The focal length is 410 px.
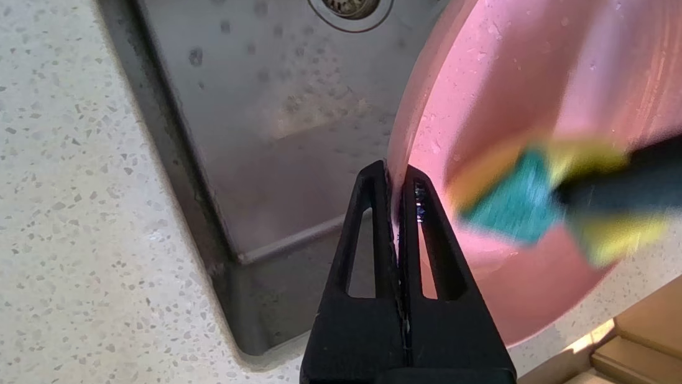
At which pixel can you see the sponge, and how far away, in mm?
(528, 201), 167 mm

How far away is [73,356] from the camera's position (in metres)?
0.208

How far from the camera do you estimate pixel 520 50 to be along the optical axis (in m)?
0.162

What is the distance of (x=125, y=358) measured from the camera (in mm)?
216

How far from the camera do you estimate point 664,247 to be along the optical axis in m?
0.352

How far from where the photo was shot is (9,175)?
0.646 ft

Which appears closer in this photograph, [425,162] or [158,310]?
[425,162]

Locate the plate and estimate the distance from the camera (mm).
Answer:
[571,59], 179 mm

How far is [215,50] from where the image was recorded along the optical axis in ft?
1.447

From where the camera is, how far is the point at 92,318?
210 millimetres

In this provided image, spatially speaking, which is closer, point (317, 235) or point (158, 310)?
point (158, 310)

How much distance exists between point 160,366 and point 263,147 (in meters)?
0.280

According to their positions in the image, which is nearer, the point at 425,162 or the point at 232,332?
the point at 425,162

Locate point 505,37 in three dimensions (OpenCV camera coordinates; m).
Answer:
(0.064, -0.060, 0.156)

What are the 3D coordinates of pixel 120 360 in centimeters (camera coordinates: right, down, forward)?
(-11.7, 9.0, 21.5)

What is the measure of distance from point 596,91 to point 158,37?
15.90 inches

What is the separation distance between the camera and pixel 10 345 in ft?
0.654

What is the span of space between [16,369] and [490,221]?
0.238 m

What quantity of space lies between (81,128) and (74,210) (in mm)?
42
